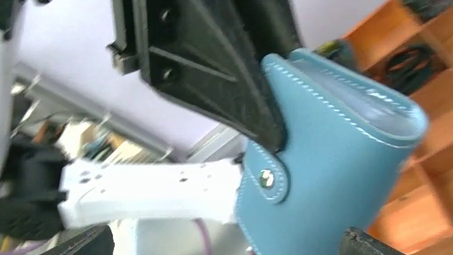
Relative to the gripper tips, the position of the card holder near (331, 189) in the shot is higher.
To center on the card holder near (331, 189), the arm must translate right.
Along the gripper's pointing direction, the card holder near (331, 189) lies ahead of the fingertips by 0.7 in.
